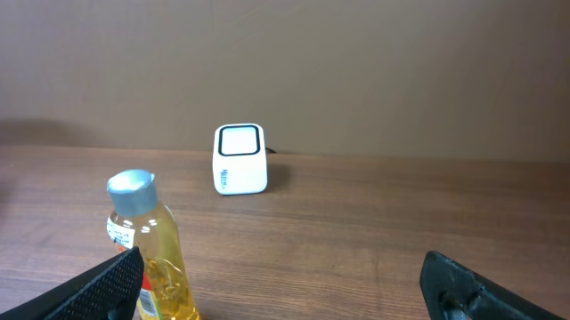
Operator: How far does the hand need to go straight ahead to be even with the bottle?
1: 0.19 m 2: 0.38 m 3: 0.74 m 4: 0.10 m
Robot: 4: 0.10 m
Operator: How far do I shift left or right to line up with the bottle?
1: right: 0.10 m 2: left: 0.10 m
Robot: 2: left: 0.10 m
